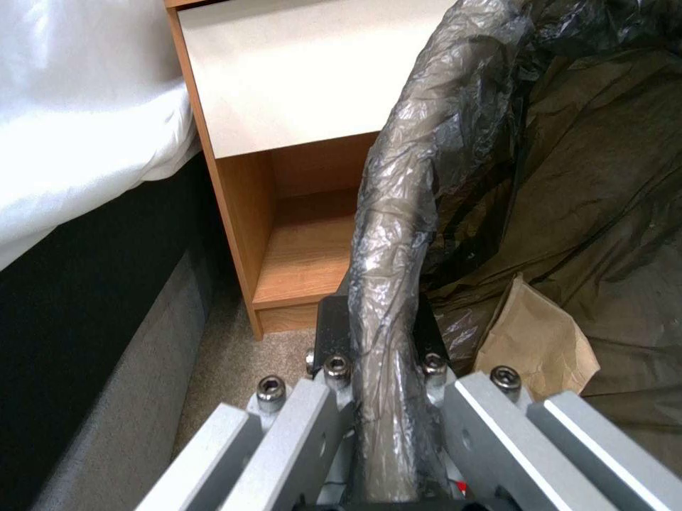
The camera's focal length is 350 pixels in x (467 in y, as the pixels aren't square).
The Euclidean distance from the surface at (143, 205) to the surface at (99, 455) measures 21cm.
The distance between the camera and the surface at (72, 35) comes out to 32cm.
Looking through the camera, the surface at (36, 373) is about 28cm away.
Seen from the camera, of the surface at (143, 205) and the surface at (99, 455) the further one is the surface at (143, 205).
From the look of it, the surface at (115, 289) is 37cm from the camera.
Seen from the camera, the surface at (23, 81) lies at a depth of 28cm.
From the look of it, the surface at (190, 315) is 60cm from the camera.
